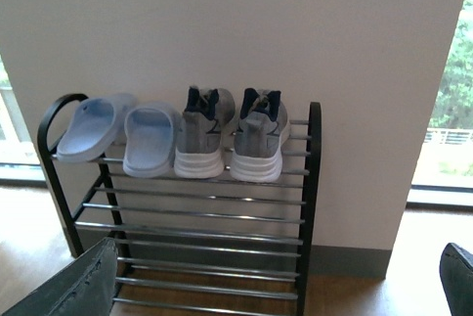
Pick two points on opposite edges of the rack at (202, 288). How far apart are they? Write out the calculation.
Actual size ≈ 49.1 cm
Edges: (60, 215), (313, 225)
Size in the image = sqrt((313 - 60)^2 + (225 - 215)^2) = 253 px
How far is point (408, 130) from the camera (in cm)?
76.5
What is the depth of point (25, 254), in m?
1.19
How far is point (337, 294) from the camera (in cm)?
101.5
